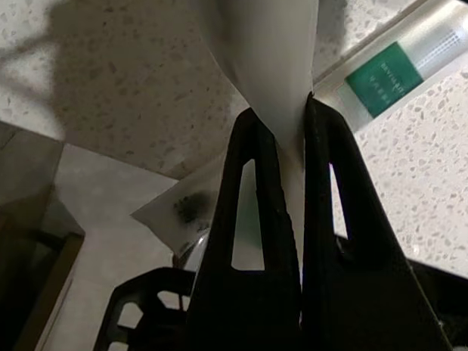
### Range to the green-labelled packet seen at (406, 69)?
Approximately 22.1 cm

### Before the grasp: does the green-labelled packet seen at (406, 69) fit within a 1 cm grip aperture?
No

